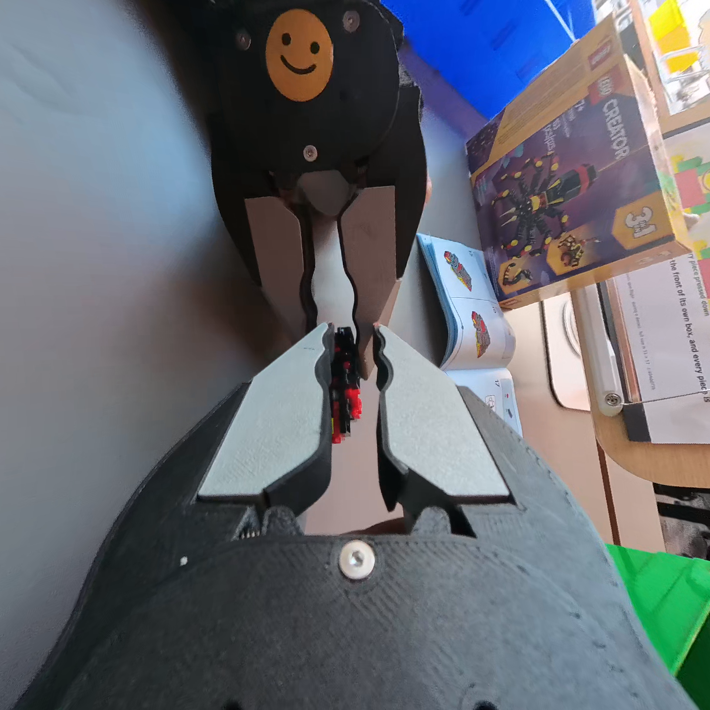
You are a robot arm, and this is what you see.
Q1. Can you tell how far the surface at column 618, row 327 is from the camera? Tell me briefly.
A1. From the viewpoint of this photo, the surface at column 618, row 327 is 28 cm away.

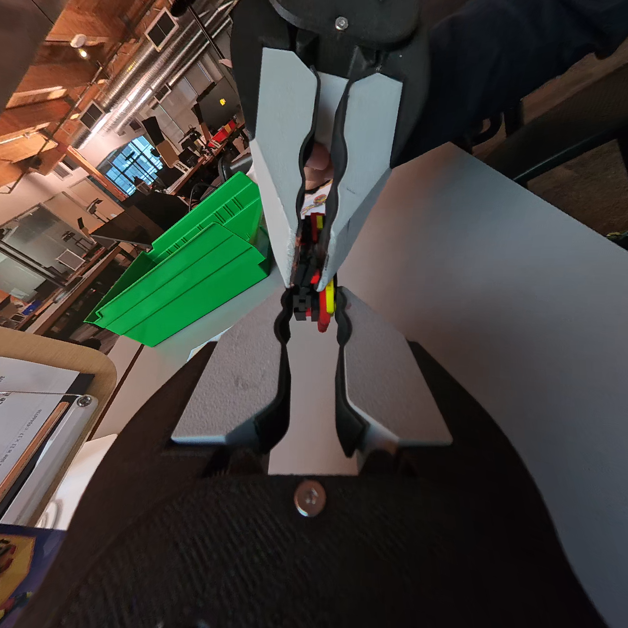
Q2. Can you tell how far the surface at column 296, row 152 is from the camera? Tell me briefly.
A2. From the viewpoint of this photo, the surface at column 296, row 152 is 11 cm away.

